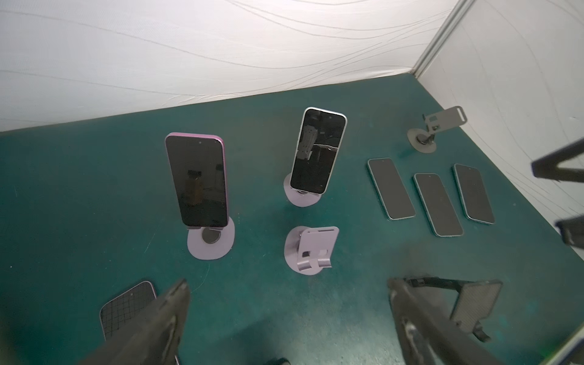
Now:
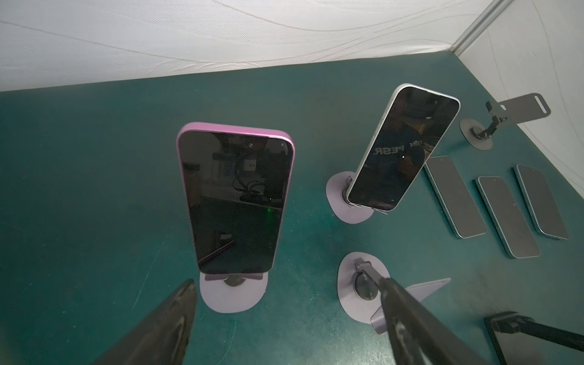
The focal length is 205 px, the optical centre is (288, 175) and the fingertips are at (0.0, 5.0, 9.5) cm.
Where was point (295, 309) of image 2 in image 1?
[252, 261]
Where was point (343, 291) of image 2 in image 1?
[288, 251]
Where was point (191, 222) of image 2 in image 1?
[178, 201]
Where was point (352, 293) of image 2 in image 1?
[294, 253]
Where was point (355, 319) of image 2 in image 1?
[295, 270]
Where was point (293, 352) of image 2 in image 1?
[247, 287]
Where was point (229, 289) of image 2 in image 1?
[206, 245]
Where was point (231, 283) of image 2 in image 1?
[208, 241]
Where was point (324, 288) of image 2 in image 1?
[274, 249]
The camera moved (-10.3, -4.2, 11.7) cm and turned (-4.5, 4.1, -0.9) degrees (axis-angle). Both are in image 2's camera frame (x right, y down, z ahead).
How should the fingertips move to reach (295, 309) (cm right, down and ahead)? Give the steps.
Same point in image 1: (252, 261)
Lens distortion: small
Corrected for the turn = (252, 261) rotated by (4.5, -4.1, 0.9) degrees = (237, 243)
Shift in y = 243 - 309 = -66 px
Pixels from centre = 243 - 175 = 68 px
Depth = (focal length * move down - pixels from centre * move ahead) / shift = (205 * (-4.2) - 68 * 11.7) / (-66) = (-861 - 795.6) / (-66) = -1656.6 / (-66) = 25.1 cm
Right of the camera ~ 0.9 cm
Down from the camera ~ 15.3 cm
Offset = (right, down, depth) - fingertips = (0.9, 15.3, 25.1) - (0.0, 5.0, 9.5) = (0.9, 10.3, 15.6) cm
Between the fingers? no
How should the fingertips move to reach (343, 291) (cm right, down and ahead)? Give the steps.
Same point in image 1: (288, 251)
Lens distortion: small
Corrected for the turn = (288, 251) rotated by (4.5, -4.1, 0.9) degrees = (272, 233)
Shift in x = 272 - 343 = -71 px
Pixels from centre = 272 - 288 = -16 px
Depth = (focal length * move right - pixels from centre * move ahead) / shift = (205 * (-10.3) - (-16) * 11.7) / (-71) = (-2111.5 - (-187.2)) / (-71) = -1924.3 / (-71) = 27.1 cm
Right of the camera ~ 7.2 cm
Down from the camera ~ 14.4 cm
Offset = (right, down, depth) - fingertips = (7.2, 14.4, 27.1) - (0.0, 5.0, 9.5) = (7.2, 9.4, 17.6) cm
Between the fingers? no
